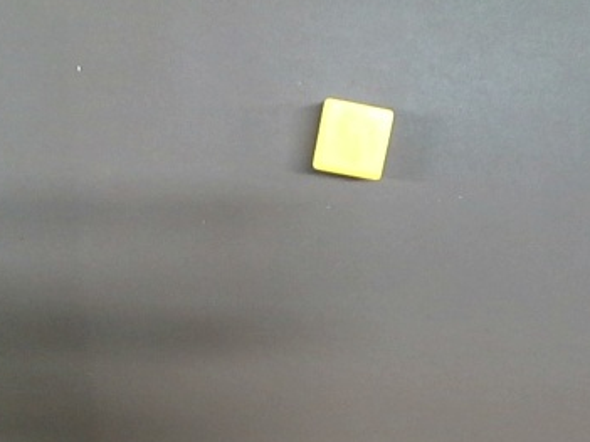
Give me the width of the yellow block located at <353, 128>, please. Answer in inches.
2.0
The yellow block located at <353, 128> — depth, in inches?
18.1
